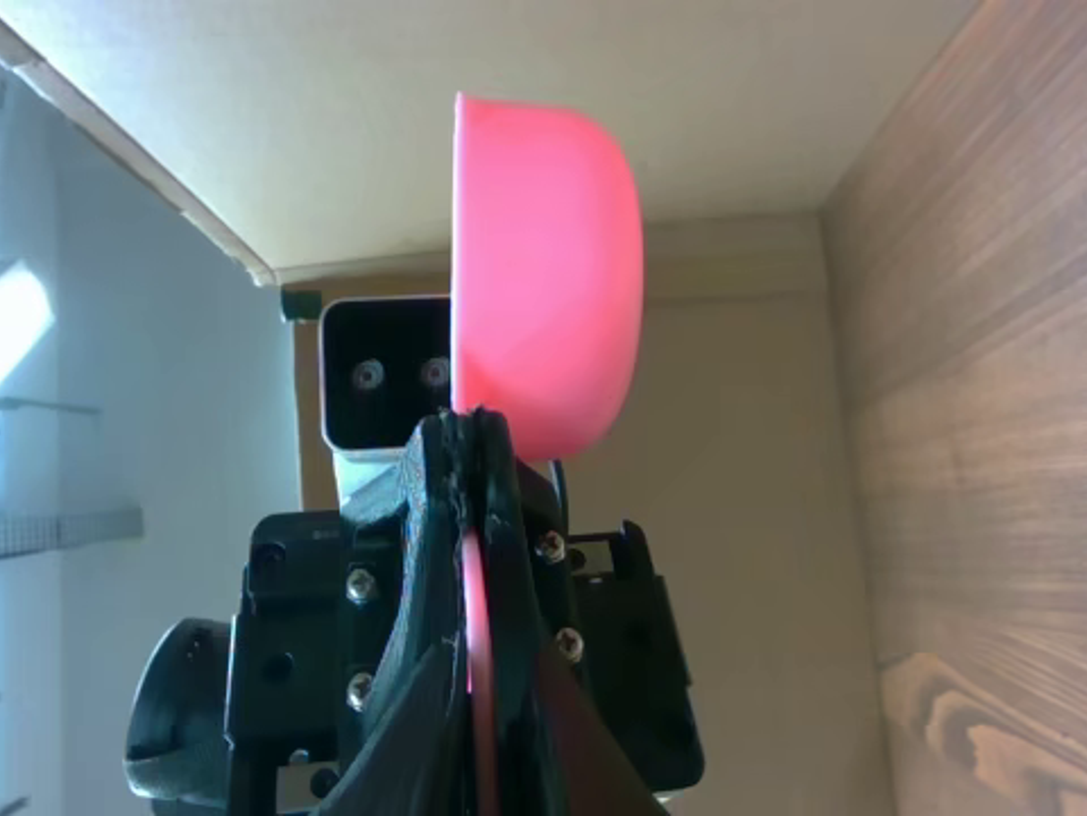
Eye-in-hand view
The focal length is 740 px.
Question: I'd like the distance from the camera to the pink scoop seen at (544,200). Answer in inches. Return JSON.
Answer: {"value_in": 4.8}

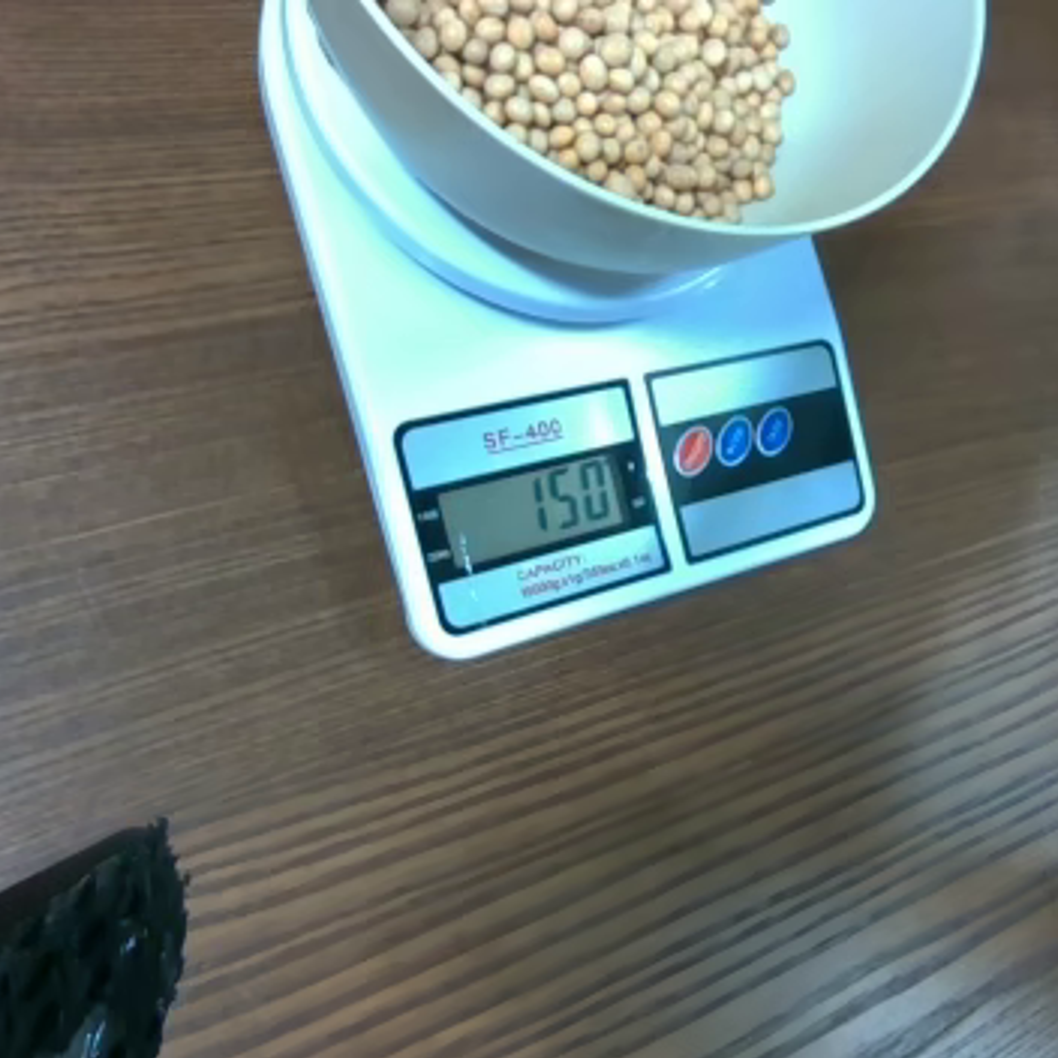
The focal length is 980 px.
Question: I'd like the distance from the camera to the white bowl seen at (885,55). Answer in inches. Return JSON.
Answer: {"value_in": 10.2}

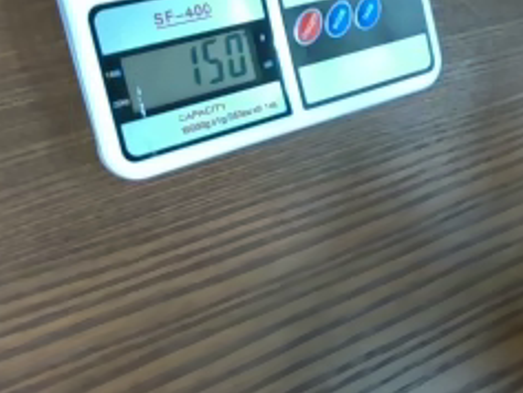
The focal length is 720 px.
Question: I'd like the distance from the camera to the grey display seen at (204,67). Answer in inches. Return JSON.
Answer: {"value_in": 10.3}

